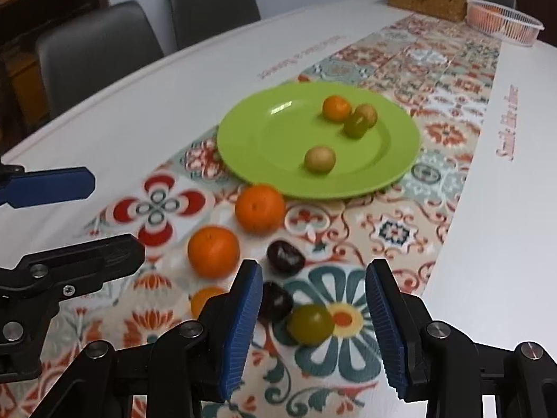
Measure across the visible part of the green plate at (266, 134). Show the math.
True size ≈ 21.3 cm
Edge pixels: (217, 140), (420, 140)
Size in pixels = 420 - 217 = 203 px
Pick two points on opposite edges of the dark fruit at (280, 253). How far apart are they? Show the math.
True size ≈ 2.8 cm
Edge pixels: (270, 243), (298, 271)
Size in pixels = √((298 - 270)² + (271 - 243)²) = 40 px
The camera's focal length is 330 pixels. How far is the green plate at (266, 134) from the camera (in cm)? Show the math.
Depth = focal length · true size / size in pixels = 330 · 21.3 / 203 = 34.6 cm
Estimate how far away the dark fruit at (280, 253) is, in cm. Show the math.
Depth = focal length · true size / size in pixels = 330 · 2.8 / 40 = 23.1 cm
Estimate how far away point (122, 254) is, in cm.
10.9
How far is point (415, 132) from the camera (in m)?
0.342
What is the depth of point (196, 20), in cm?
100.4
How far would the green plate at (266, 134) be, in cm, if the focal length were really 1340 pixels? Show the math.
Depth = focal length · true size / size in pixels = 1340 · 21.3 / 203 = 140.6 cm
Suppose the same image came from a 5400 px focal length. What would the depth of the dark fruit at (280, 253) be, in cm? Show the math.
Depth = focal length · true size / size in pixels = 5400 · 2.8 / 40 = 378.0 cm
